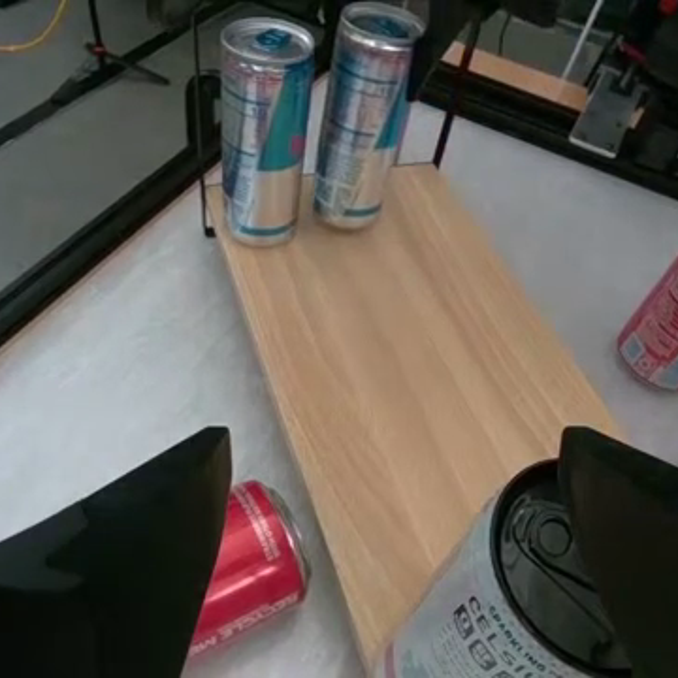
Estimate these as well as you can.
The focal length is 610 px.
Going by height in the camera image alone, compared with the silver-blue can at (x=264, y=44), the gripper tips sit lower.
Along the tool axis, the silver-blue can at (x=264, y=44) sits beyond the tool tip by 10.8 inches.
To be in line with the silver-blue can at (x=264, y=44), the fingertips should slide 2.0 inches left.
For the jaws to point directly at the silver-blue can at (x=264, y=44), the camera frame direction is up.
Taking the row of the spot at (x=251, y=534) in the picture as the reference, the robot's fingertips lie above it.
